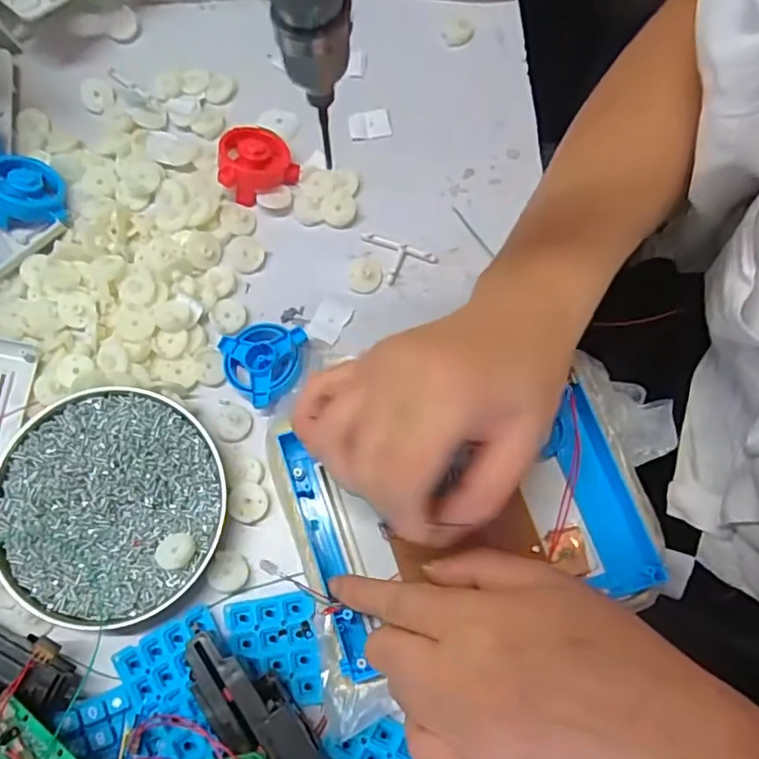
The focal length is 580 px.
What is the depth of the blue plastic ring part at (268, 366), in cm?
36.3
